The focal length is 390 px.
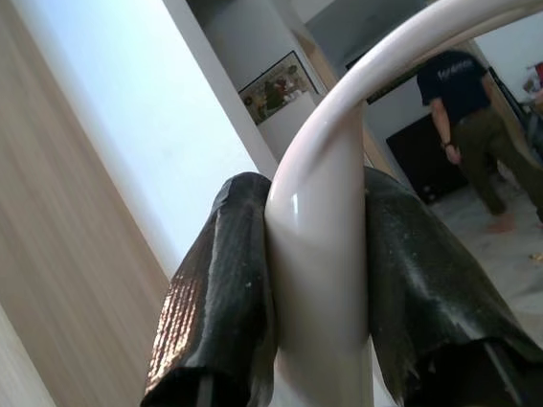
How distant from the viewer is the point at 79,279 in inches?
37.40

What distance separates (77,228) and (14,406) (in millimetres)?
410

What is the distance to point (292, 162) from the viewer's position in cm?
7.0

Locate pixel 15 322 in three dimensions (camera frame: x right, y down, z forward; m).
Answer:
(-0.535, 0.249, 0.808)

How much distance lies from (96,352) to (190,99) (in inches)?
26.10

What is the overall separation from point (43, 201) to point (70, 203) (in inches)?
2.79

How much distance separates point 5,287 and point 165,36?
0.71 m

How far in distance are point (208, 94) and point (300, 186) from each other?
0.99m

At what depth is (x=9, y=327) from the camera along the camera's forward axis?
0.81 meters

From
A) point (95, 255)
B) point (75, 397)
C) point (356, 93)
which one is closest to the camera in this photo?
point (356, 93)

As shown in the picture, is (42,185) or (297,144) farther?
(42,185)

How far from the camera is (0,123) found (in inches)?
38.34

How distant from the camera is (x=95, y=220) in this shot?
41.96 inches

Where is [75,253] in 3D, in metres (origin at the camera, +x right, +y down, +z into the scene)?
(-0.496, 0.125, 0.971)

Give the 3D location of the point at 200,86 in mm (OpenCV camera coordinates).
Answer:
(-187, -308, 1006)

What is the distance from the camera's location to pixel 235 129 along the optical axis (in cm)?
99.1

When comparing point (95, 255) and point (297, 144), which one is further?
point (95, 255)

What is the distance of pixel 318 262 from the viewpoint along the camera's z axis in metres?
0.07

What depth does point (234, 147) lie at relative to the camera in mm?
1002

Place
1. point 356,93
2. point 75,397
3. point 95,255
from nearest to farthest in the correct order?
point 356,93, point 75,397, point 95,255

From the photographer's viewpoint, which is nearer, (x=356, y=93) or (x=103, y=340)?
(x=356, y=93)

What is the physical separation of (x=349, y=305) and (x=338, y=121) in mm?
34

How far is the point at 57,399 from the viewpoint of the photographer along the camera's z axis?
0.79 meters
